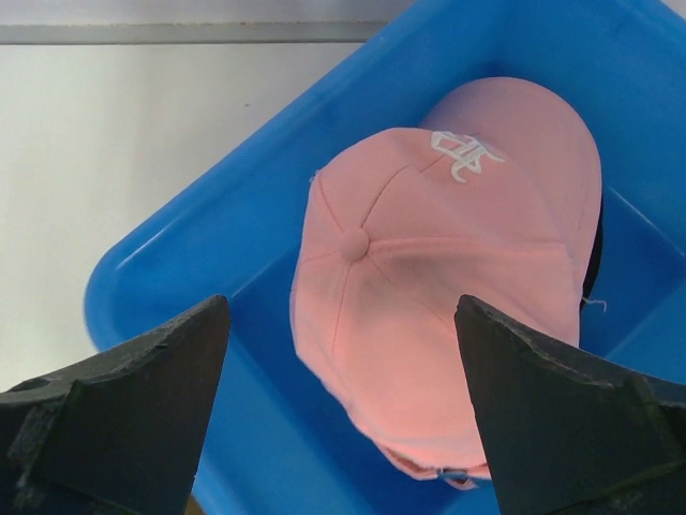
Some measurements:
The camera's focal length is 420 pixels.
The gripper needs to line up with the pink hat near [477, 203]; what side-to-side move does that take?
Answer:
Right: 6.5 centimeters
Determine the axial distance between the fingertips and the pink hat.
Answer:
6.5 centimeters
